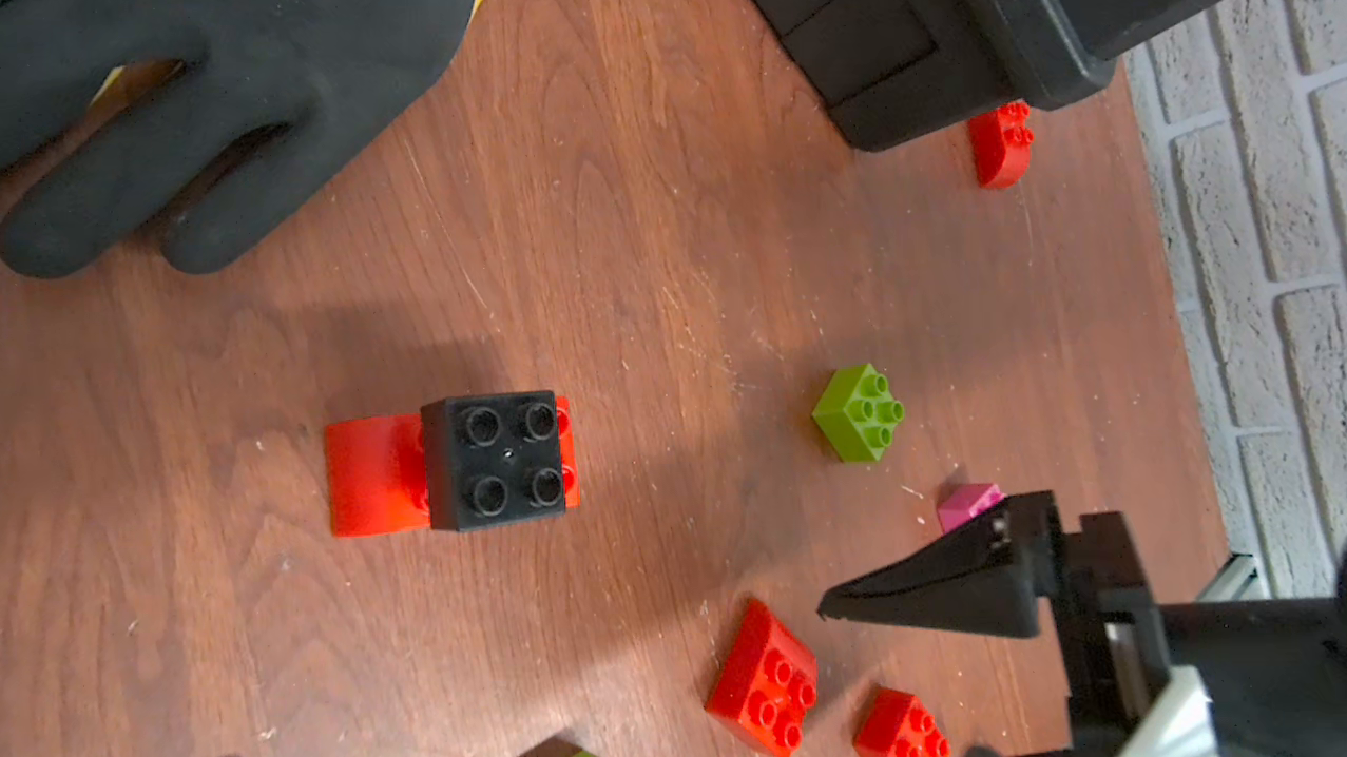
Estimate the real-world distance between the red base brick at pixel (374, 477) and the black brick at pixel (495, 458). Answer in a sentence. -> distance from the red base brick at pixel (374, 477) to the black brick at pixel (495, 458) is roughly 4.4 centimeters
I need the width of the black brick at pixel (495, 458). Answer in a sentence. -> A grasp on the black brick at pixel (495, 458) requires a jaw opening of about 3.6 centimeters.
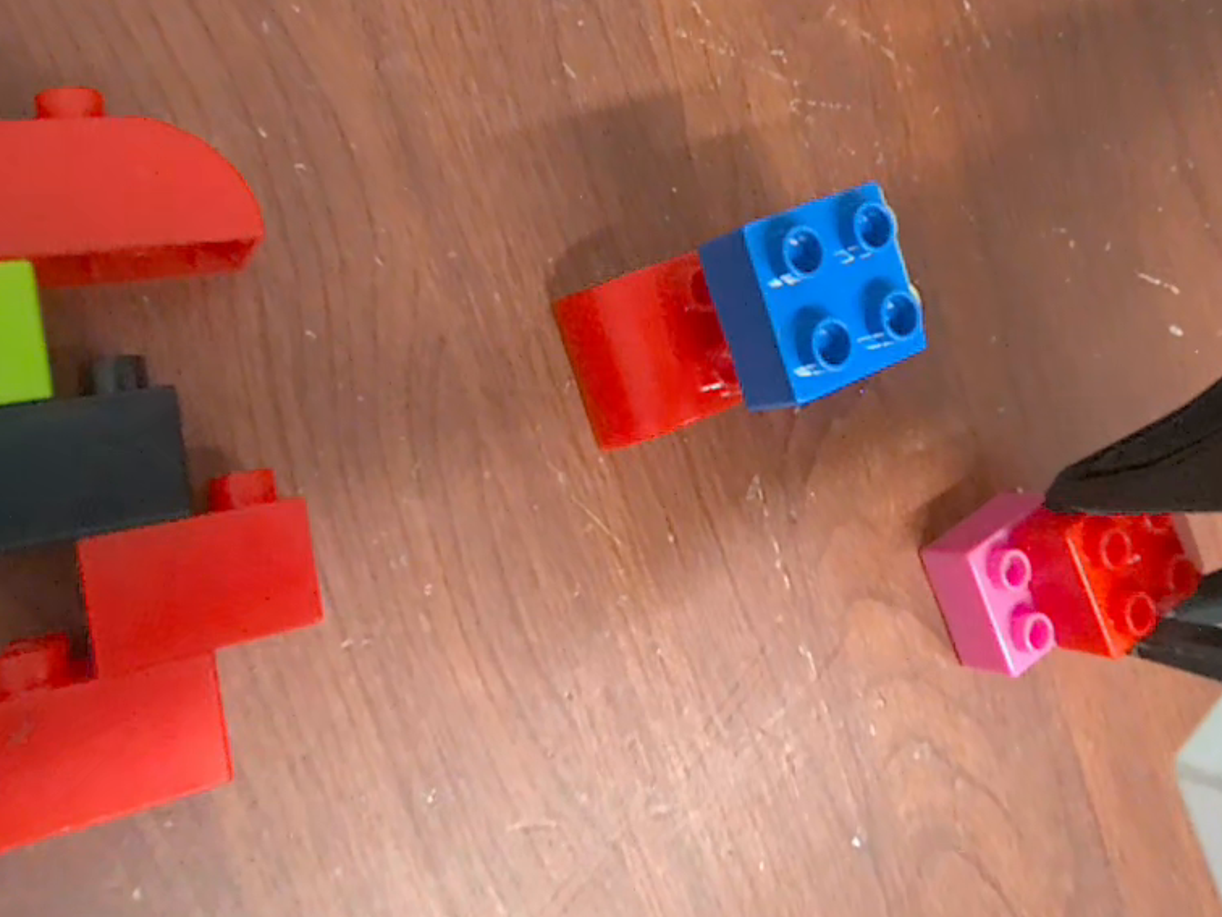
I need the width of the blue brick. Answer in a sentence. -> A grasp on the blue brick requires a jaw opening of about 3.6 centimeters.
